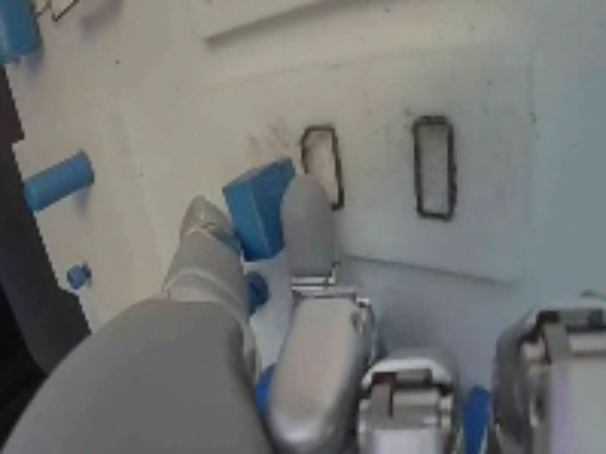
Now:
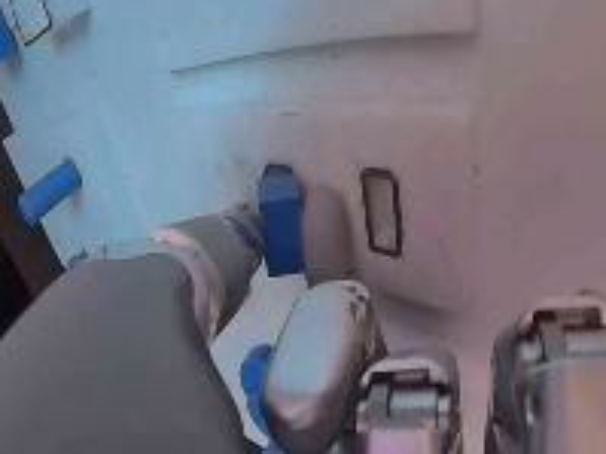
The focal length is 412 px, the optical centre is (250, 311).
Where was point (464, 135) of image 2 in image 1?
[520, 74]
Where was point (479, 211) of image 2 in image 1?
[535, 162]
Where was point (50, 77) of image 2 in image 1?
[71, 67]
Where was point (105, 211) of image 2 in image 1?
[114, 217]
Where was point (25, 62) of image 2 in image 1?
[48, 52]
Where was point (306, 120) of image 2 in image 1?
[354, 71]
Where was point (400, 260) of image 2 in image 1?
[451, 223]
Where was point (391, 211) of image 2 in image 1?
[444, 166]
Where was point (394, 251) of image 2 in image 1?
[445, 213]
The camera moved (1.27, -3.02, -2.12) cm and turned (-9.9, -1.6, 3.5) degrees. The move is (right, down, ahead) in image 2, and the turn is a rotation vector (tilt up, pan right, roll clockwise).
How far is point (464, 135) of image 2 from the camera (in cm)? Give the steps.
In image 1: (520, 74)
Lens distortion: too large to triangulate
Estimated depth ≈ 9.5 cm
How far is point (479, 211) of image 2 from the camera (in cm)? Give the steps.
In image 1: (535, 162)
Lens distortion: too large to triangulate
Estimated depth ≈ 10.6 cm
